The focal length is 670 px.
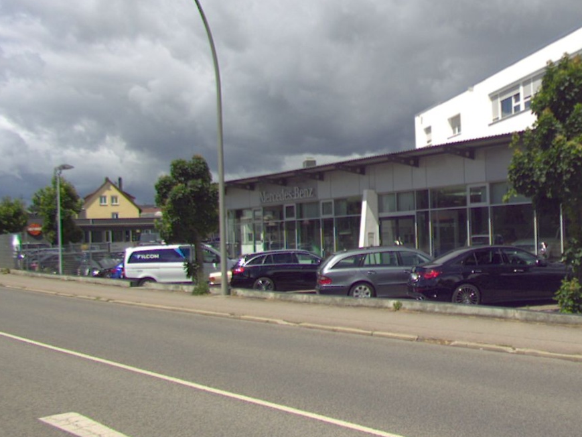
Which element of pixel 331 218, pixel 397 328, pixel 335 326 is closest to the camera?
pixel 397 328

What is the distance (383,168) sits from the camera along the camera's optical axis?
104 feet

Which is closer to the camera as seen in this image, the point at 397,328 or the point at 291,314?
the point at 397,328

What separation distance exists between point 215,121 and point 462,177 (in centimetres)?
1246

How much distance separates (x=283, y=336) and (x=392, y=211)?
842 inches

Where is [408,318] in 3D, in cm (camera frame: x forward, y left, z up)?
(1236, -221, -184)

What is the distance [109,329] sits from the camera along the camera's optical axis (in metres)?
13.1

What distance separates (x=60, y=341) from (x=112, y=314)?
5058 mm

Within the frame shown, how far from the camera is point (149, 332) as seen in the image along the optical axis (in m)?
12.2

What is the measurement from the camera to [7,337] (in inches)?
479

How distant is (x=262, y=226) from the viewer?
136ft

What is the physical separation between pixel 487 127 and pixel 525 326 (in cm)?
3052

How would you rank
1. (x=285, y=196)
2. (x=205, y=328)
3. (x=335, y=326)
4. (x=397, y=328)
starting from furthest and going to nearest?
(x=285, y=196), (x=205, y=328), (x=335, y=326), (x=397, y=328)

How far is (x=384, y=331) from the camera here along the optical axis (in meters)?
11.0

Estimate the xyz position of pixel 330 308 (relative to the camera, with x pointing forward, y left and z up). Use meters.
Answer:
(14.76, -0.89, -1.92)

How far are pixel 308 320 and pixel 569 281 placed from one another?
625 cm

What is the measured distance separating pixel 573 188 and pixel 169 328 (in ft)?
26.3

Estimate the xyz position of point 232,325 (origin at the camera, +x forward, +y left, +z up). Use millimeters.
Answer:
(13157, 1074, -1984)

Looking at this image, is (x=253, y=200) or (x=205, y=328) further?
(x=253, y=200)

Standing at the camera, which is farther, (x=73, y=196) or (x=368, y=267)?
(x=73, y=196)

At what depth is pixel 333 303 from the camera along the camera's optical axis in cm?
1537

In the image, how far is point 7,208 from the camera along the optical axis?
59048 mm

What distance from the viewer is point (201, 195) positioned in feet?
84.6
